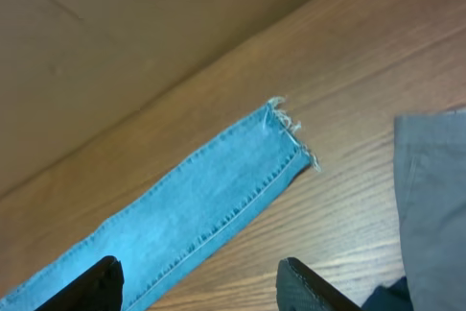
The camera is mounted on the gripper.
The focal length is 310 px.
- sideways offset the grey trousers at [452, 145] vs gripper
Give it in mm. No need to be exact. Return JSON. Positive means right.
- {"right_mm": 274}
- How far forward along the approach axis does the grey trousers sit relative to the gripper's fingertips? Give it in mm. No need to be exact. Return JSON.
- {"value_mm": 241}
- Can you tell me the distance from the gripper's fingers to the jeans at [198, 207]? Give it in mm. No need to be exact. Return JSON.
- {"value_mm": 417}
